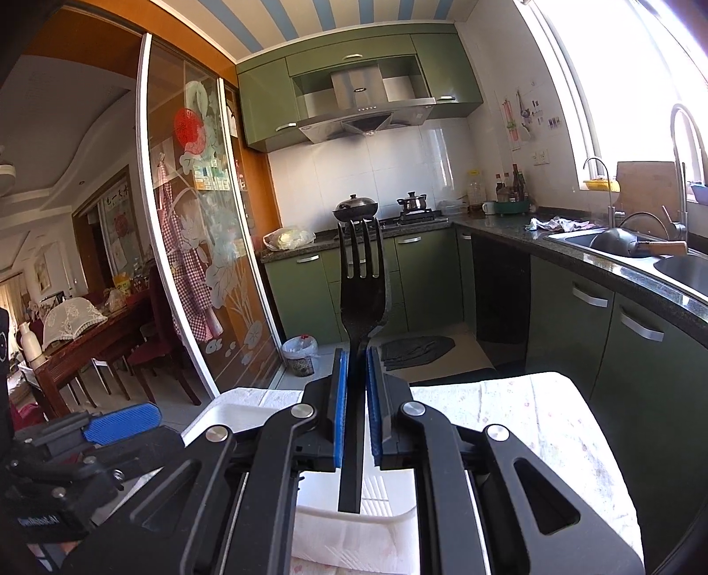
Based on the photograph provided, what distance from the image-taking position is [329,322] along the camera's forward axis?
1874 mm

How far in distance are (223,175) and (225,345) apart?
0.988m

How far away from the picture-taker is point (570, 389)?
0.865 feet

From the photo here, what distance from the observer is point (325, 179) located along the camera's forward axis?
2.081m

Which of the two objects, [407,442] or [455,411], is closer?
[407,442]

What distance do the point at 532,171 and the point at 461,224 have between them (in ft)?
2.042

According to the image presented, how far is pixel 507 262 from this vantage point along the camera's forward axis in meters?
0.940

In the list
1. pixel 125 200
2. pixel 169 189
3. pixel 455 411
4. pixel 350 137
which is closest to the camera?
pixel 455 411

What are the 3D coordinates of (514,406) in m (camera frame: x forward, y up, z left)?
(0.281, -0.146, -0.209)

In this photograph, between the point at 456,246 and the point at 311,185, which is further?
the point at 311,185

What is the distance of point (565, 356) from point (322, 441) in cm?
82.8

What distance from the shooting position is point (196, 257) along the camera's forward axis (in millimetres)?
1119

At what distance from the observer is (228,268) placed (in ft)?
4.572

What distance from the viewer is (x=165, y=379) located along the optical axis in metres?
1.938

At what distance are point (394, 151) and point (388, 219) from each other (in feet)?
1.907

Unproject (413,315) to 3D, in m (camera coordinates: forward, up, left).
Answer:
(1.820, -0.159, -0.424)

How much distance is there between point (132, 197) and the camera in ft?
7.327

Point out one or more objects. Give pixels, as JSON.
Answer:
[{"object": "glass sliding door", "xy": [199, 248]}]
